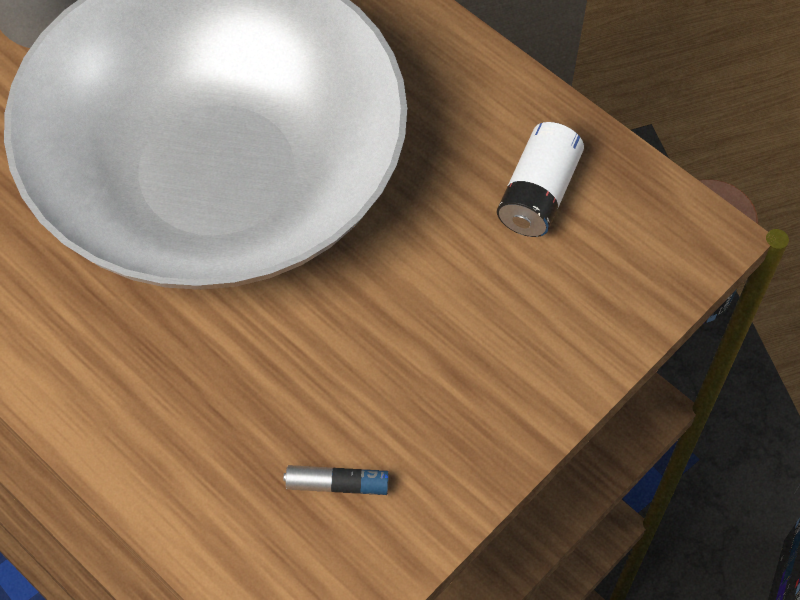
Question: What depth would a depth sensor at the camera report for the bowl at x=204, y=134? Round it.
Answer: roughly 0.7 m

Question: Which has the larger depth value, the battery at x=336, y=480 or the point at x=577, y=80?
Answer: the point at x=577, y=80

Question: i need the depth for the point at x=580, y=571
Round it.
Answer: roughly 1.0 m

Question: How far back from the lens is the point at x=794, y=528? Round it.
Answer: roughly 1.2 m

